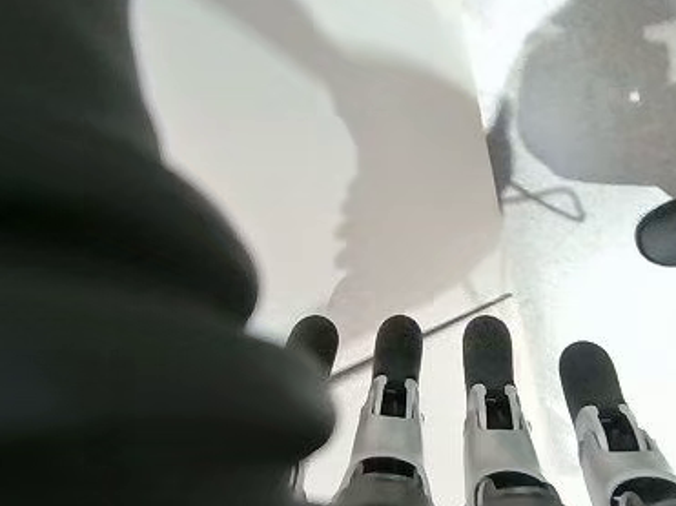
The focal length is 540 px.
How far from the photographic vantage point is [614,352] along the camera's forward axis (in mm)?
510

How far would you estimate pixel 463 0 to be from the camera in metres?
0.572

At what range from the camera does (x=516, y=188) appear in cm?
55.2

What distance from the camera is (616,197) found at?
0.513 m

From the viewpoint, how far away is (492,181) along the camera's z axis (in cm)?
53.5
